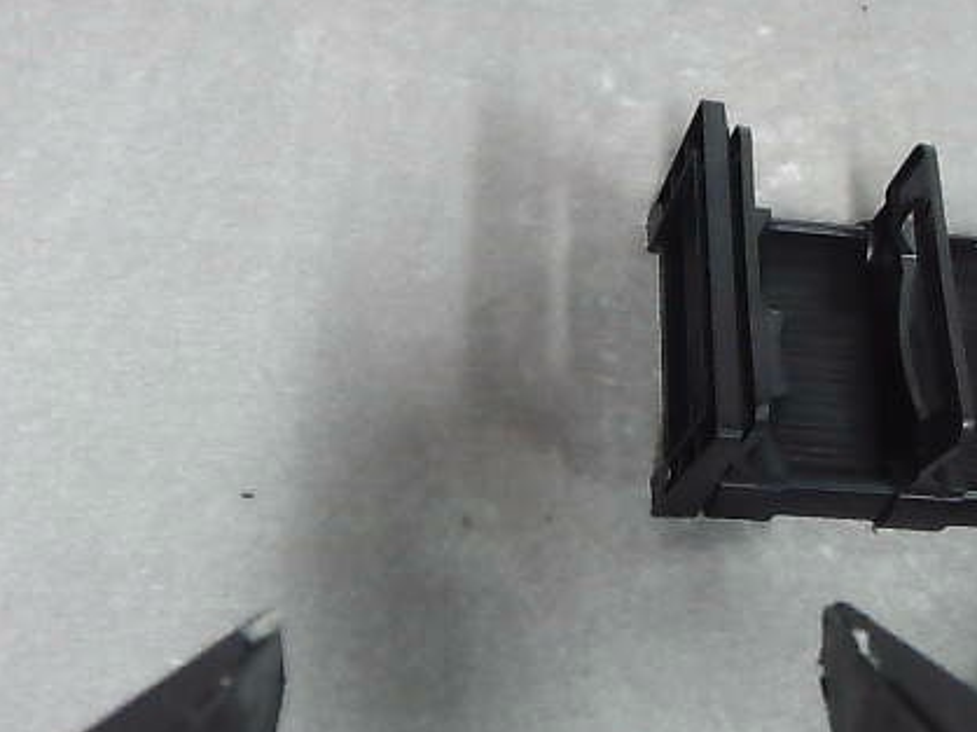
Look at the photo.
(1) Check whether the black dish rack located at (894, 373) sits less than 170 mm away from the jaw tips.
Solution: no
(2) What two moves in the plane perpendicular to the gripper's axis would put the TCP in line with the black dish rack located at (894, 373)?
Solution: right 124 mm, then down 61 mm
